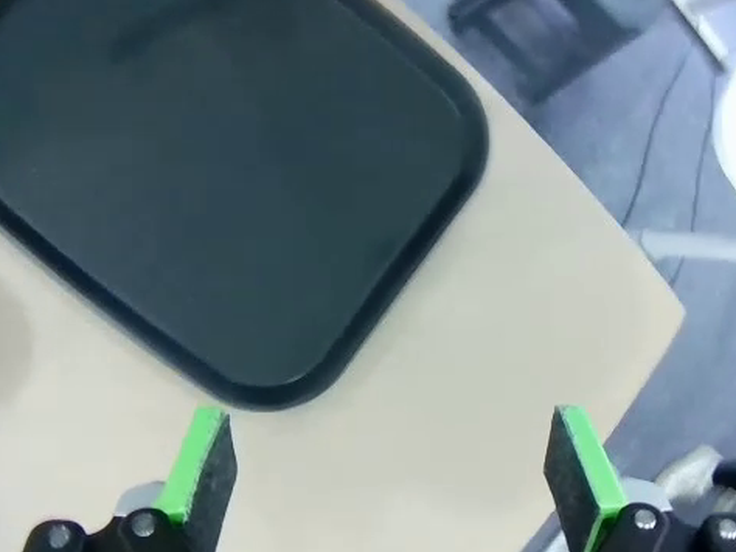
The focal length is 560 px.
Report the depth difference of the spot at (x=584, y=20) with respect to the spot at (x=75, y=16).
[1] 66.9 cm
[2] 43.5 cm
1

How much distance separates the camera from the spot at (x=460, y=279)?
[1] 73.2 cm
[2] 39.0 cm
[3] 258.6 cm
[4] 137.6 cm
2

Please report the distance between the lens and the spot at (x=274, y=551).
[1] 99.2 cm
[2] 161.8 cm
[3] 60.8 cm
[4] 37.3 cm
4

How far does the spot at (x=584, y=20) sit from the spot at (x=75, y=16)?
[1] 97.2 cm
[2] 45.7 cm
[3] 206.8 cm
1

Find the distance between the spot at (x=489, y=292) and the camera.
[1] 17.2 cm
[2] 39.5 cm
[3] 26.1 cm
2

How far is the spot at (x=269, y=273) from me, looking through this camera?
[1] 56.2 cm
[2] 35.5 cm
2

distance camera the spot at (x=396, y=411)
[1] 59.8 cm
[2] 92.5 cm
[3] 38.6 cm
3

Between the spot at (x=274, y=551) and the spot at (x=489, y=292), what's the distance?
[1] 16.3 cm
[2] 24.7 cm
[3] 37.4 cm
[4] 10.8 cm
2

